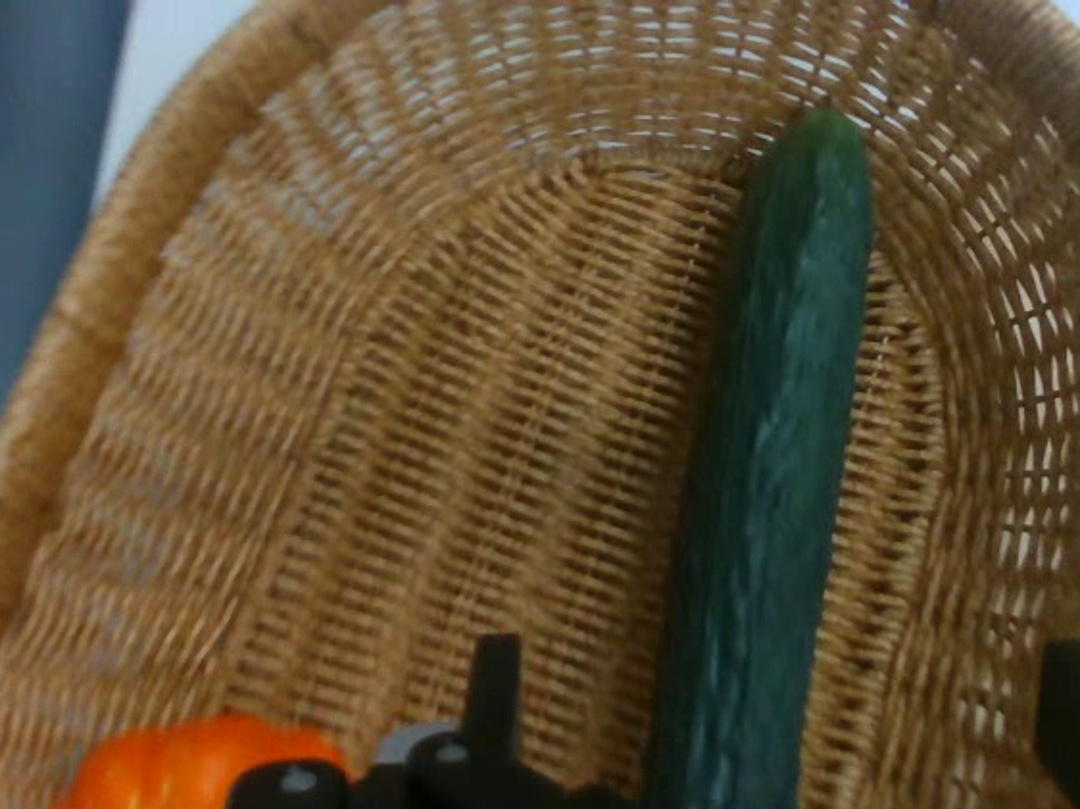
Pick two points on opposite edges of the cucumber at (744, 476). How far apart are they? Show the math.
Physical size: about 3.7 cm
Edge pixels: (689, 469), (839, 490)
Size in pixels = sqrt((839 - 689)^2 + (490 - 469)^2) = 151 px
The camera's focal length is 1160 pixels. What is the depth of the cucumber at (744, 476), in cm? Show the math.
Distance from the camera = focal length * physical size / size in pixels = 1160 * 3.7 / 151 = 28.4 cm
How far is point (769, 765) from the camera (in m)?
0.258
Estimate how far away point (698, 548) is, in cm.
27.9
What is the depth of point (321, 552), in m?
0.331
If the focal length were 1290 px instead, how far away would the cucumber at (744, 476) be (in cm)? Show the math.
Distance from the camera = focal length * physical size / size in pixels = 1290 * 3.7 / 151 = 31.6 cm
